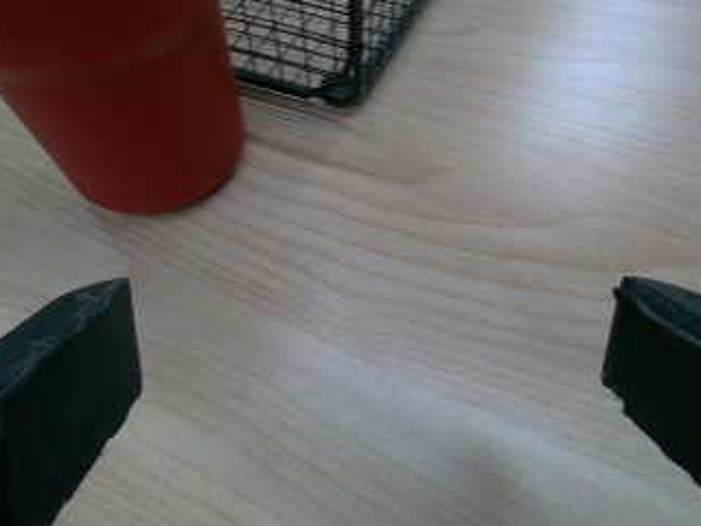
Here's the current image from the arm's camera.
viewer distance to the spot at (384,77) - 22.0 cm
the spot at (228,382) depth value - 14.3 cm
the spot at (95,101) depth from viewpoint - 13.0 cm
